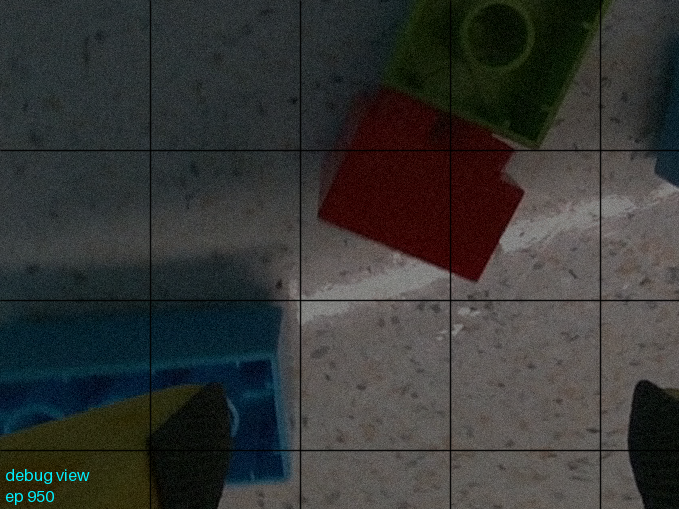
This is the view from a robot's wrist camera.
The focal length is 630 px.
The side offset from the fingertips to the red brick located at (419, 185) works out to 0.2 cm to the left.
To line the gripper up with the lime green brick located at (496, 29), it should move 1.2 cm to the right and 4.6 cm up.
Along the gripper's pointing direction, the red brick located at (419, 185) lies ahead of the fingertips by 2.8 cm.
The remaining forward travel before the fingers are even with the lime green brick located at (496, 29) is 5.2 cm.
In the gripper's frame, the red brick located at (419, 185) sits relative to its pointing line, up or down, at 2.5 cm up.
